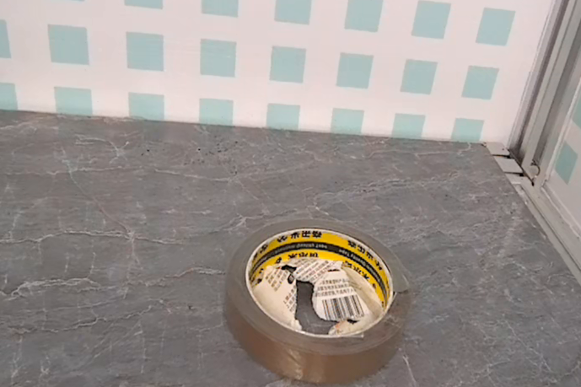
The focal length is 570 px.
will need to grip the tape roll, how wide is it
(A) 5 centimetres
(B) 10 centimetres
B
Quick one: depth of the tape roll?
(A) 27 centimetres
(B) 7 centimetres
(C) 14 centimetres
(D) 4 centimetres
A
